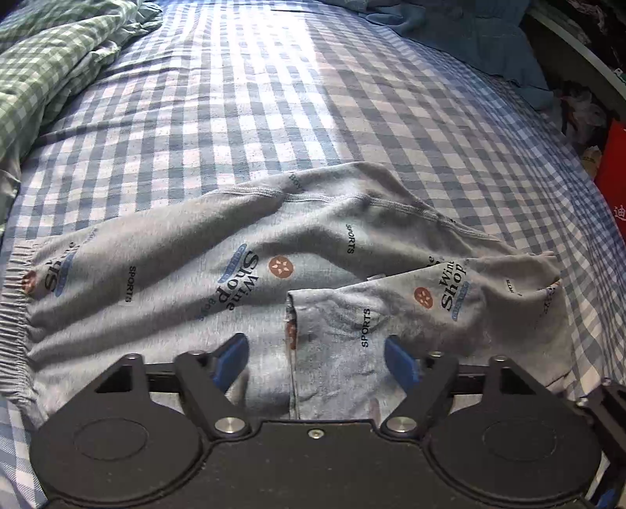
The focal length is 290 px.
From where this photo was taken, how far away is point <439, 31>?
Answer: 654 mm
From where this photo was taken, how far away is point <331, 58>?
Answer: 397 mm
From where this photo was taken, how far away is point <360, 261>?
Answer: 215 mm
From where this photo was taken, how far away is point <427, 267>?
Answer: 219 mm
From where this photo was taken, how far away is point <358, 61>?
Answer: 415 mm
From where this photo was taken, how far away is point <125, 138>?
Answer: 234 mm
